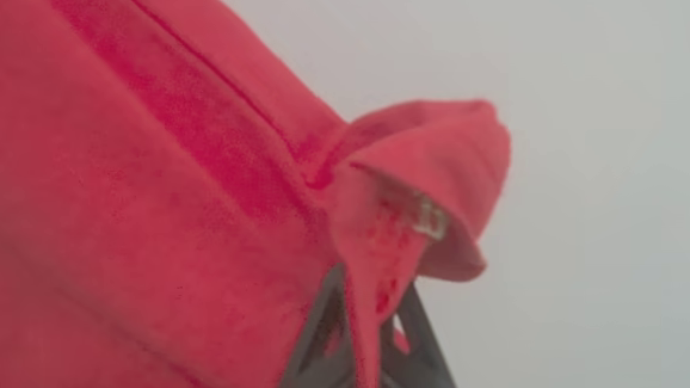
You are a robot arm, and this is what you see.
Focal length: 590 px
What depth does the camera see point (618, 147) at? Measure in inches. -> 17.1 in
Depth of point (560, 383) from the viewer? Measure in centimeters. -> 38.7 cm
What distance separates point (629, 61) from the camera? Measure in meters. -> 0.427 m
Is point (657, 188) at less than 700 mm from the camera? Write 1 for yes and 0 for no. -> 1
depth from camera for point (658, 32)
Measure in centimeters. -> 42.3 cm
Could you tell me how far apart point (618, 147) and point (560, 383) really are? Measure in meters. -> 0.178 m
